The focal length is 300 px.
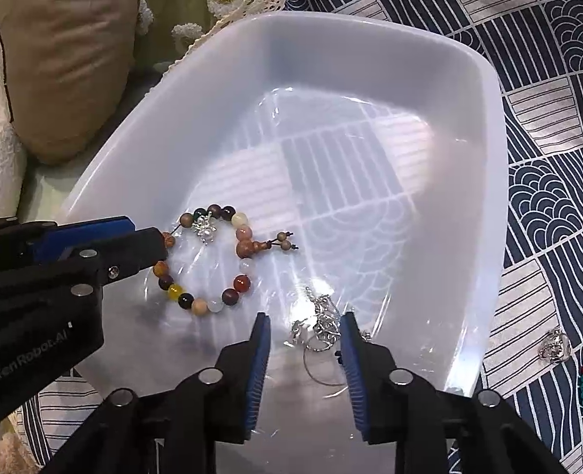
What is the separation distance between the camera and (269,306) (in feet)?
0.56

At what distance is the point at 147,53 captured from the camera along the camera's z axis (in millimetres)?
257

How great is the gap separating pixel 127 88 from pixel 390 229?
33.5 centimetres

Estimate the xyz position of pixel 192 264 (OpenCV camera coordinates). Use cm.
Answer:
(-6.4, 1.8, 18.6)

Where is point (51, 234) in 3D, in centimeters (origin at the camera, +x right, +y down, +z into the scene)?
(-10.7, -0.2, 10.1)

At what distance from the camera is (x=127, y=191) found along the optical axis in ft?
0.54

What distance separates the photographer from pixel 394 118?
22.2 centimetres

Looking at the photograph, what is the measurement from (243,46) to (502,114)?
200 millimetres

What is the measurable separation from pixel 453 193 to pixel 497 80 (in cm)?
9.3

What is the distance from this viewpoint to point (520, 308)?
14.3cm

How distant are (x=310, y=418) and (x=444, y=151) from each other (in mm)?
189

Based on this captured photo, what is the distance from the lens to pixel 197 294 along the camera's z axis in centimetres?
17.7

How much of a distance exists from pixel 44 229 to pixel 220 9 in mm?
214

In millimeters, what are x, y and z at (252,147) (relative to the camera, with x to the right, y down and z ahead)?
(-31, -69, 225)

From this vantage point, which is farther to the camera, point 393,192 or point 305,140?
point 305,140

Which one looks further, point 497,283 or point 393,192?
point 393,192

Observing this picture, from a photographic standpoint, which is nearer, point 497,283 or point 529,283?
point 497,283

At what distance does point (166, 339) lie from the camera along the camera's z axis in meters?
0.17

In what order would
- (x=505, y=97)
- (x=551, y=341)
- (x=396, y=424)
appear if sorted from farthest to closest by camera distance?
(x=505, y=97), (x=551, y=341), (x=396, y=424)

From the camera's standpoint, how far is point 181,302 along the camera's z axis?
16.9cm

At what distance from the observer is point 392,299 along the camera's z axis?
0.16 m

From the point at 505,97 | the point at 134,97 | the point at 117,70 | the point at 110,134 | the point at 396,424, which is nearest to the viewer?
the point at 396,424

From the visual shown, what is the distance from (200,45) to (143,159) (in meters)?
0.11
